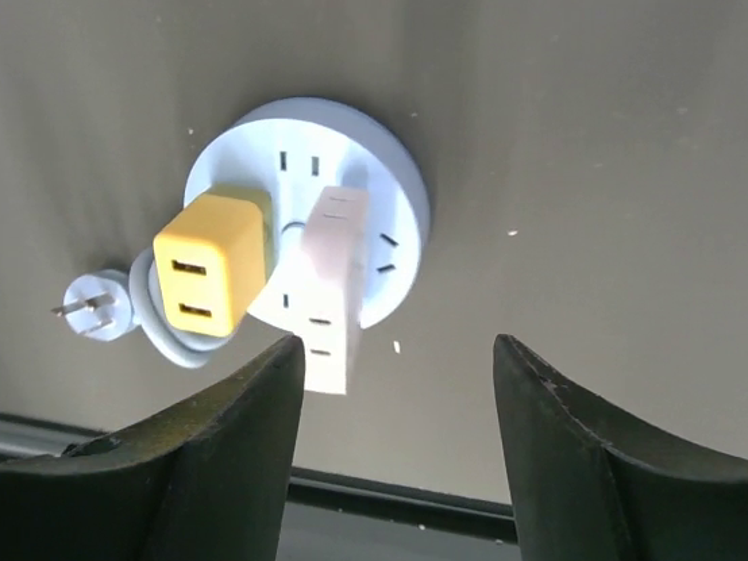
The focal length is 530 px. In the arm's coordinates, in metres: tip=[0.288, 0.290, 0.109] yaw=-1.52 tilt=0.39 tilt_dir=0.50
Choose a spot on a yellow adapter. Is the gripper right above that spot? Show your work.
Yellow adapter: at (215, 250)
Going straight down, the gripper lands at: (440, 209)
Offset right in the picture ≈ -0.066 m
Offset up in the picture ≈ 0.011 m (measured parallel to the ground, though from here the point appears below the landing spot)
Picture right, in the arm's axes = (cos(yaw), sin(yaw)) = (cos(-1.52), sin(-1.52)) = (0.051, -0.999)
Picture up, in the arm's axes = (-sin(yaw), cos(yaw)) = (0.999, 0.051)
Move = offset right × picture right + offset up × picture up = -0.066 × (0.051, -0.999) + 0.011 × (0.999, 0.051) = (0.008, 0.066) m
New position = tip + move = (0.288, 0.290) + (0.008, 0.066) = (0.296, 0.356) m
Length of the move = √(0.008² + 0.066²) = 0.066 m
Lined up (within 0.02 m)? 0.066 ≥ 0.02, so no
